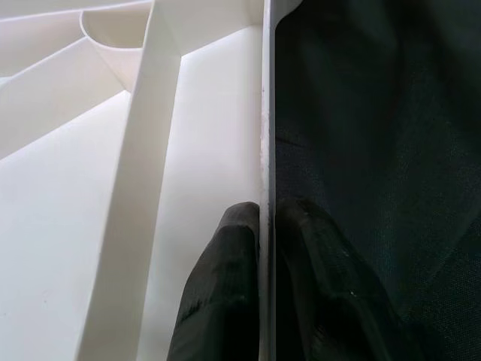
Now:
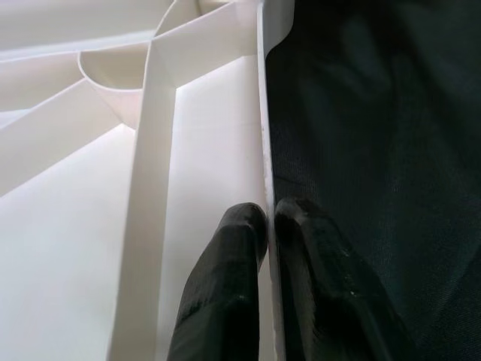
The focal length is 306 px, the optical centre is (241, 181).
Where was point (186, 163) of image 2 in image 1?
[180, 133]
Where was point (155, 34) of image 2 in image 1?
out of view
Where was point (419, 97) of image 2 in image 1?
[430, 75]
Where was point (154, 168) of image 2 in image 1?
[146, 136]
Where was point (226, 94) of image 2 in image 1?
[226, 63]
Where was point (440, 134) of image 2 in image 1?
[451, 113]
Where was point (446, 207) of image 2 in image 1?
[454, 188]
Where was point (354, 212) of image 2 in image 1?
[356, 190]
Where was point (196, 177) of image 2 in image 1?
[191, 148]
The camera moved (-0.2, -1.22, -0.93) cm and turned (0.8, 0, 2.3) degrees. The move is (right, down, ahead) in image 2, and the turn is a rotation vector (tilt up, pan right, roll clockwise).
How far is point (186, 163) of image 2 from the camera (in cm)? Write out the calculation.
Same point in image 1: (180, 133)
Lens distortion: small
Corrected for the turn = (180, 133) rotated by (-0.8, 0, -2.3) degrees = (178, 140)
Disparity in y = 140 - 163 = -23 px
Pixels from centre = 140 - 181 = -41 px
Depth = (focal length * move down - pixels from centre * move ahead) / disparity = (306 * (-1.22) - (-41) * (-0.93)) / (-23) = (-373.32 - 38.13) / (-23) = -411.45 / (-23) = 17.9 cm
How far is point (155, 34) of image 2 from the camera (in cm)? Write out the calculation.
Same point in image 1: out of view, so can't triangulate
Depth by eye ≈ 17.9 cm
